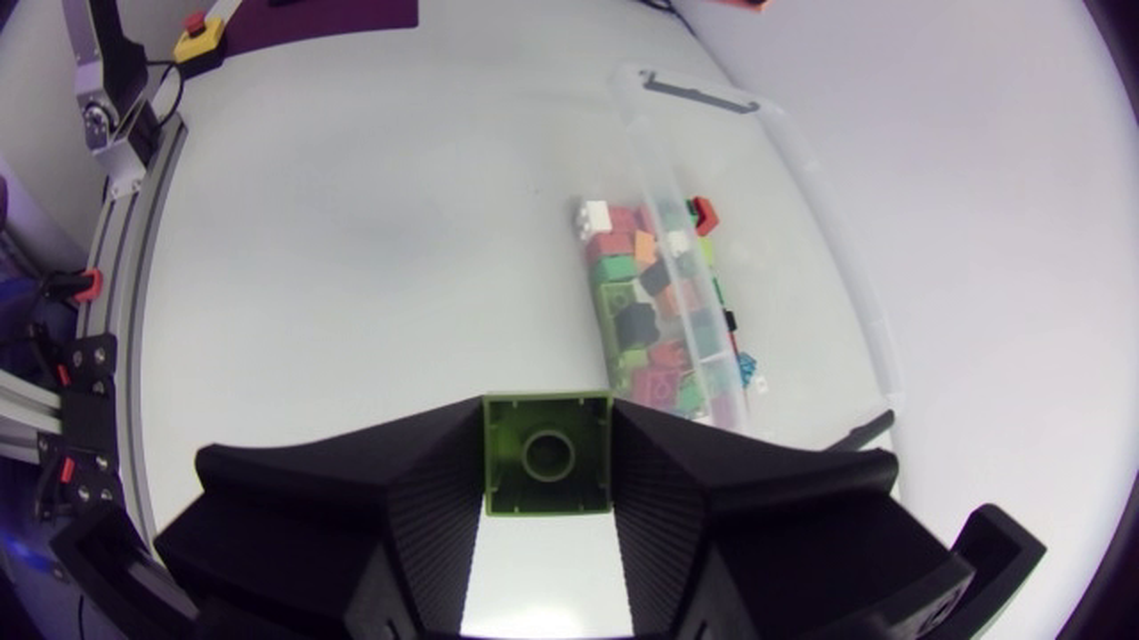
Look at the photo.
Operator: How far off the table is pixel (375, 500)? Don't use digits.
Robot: Ten inches
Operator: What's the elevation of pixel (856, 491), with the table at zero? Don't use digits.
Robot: Eleven inches
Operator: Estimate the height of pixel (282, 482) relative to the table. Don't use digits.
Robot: Ten inches
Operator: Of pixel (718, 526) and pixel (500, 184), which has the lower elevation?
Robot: Pixel (500, 184)
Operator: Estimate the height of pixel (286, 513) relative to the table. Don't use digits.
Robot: Ten inches
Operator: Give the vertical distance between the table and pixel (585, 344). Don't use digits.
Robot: Zero inches
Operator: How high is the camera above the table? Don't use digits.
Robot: Twelve inches
